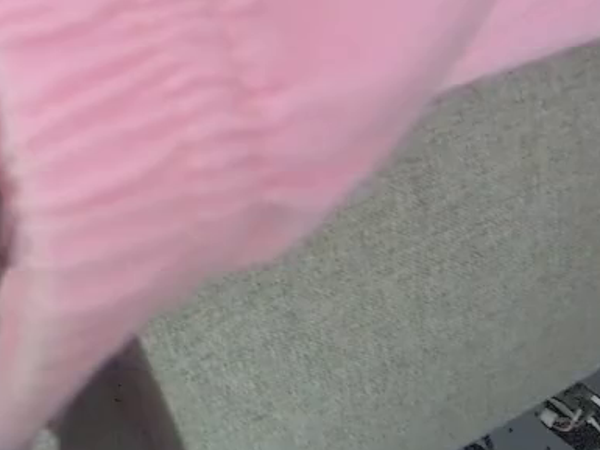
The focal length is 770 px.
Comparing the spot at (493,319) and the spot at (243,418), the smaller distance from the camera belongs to the spot at (243,418).
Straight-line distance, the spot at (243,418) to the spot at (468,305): 2.2 in.
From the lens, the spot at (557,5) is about 6.7 in away.
